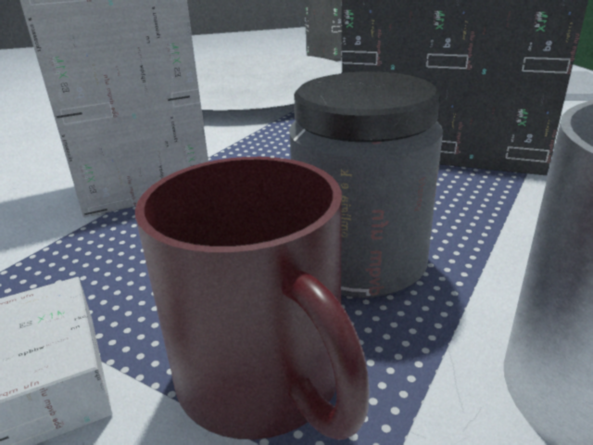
- gripper opening for the mug seen at (x=246, y=295) (millimeters): 68
- the mug seen at (x=246, y=295) maximum length (millimeters): 114
- distance camera to the plate (millimeters): 656
